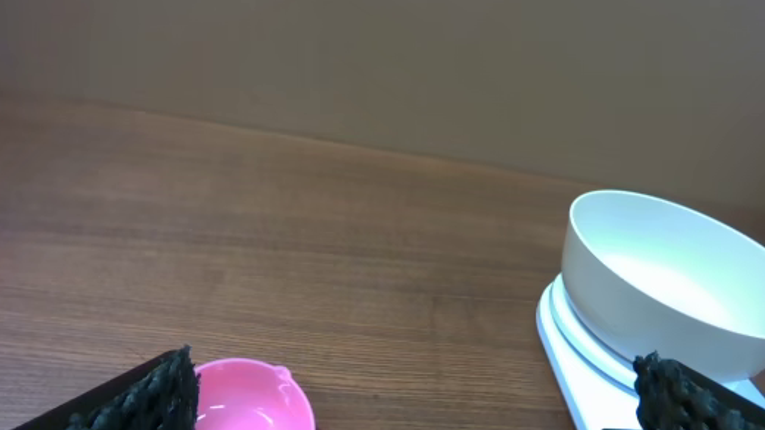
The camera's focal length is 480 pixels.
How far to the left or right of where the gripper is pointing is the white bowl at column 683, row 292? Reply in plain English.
The TCP must translate sideways to align with the white bowl at column 683, row 292, by 20.7 cm right.
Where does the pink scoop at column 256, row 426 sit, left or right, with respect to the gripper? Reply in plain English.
Aligning the TCP with the pink scoop at column 256, row 426 requires a shift to the left.
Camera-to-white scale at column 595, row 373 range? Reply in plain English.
The white scale at column 595, row 373 sits 31.8 cm from the camera.
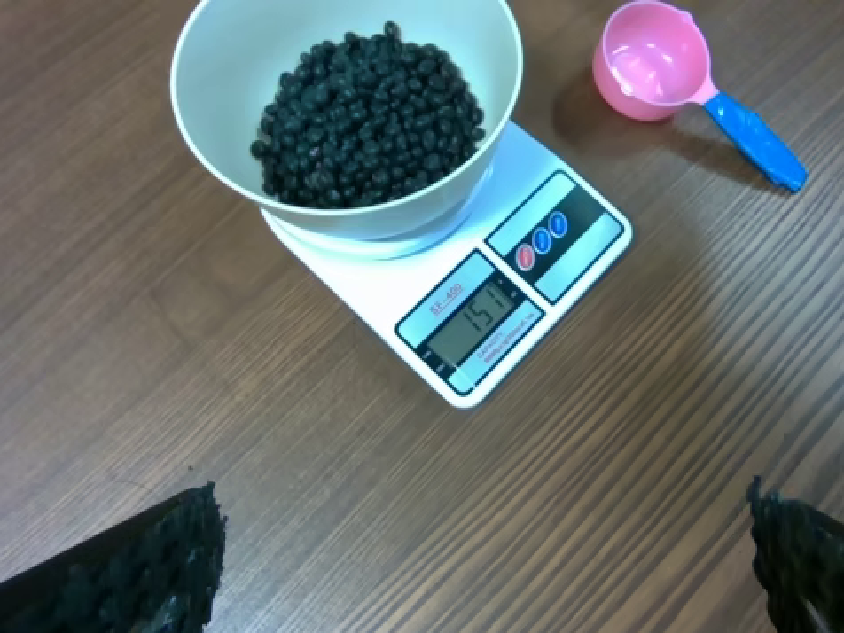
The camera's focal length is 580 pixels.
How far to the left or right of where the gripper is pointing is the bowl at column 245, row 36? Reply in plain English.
The TCP must translate sideways to align with the bowl at column 245, row 36, by 13.7 cm left.
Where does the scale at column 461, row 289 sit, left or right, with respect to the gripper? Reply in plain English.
Aligning the TCP with the scale at column 461, row 289 requires a shift to the left.
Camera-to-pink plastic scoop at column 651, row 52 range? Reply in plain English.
The pink plastic scoop at column 651, row 52 sits 38.4 cm from the camera.
